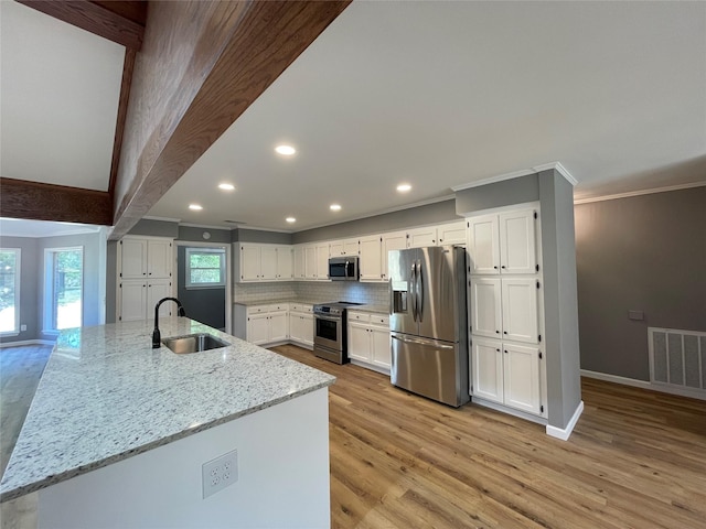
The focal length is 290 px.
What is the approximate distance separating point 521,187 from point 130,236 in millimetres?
5454

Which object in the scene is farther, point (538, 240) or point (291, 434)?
point (538, 240)

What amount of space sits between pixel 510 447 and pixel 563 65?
2.74 m

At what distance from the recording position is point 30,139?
2.20 metres

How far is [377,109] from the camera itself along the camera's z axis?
5.67 feet

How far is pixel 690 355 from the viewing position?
11.0 feet

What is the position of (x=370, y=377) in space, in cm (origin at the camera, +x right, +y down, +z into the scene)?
(25, 163, 420)

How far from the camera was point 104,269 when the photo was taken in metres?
4.45

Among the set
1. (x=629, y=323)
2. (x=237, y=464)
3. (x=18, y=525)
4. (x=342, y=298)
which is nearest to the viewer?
(x=237, y=464)

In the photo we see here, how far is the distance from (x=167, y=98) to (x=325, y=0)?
32.0 inches

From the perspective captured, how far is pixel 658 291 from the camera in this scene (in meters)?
3.54

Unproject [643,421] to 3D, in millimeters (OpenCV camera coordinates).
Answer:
(2831, 1531, 2836)

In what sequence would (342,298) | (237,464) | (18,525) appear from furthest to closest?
(342,298), (18,525), (237,464)

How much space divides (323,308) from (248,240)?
2168mm

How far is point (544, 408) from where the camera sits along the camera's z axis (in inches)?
108

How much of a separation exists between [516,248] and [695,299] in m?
2.39

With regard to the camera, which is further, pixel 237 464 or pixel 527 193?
pixel 527 193

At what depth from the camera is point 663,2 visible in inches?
41.9

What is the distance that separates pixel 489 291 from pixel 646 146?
171 cm

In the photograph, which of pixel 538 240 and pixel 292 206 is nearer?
pixel 538 240

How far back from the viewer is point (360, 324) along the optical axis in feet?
15.3

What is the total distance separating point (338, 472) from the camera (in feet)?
7.18

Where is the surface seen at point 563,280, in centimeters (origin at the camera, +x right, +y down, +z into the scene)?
(197, 15, 272)
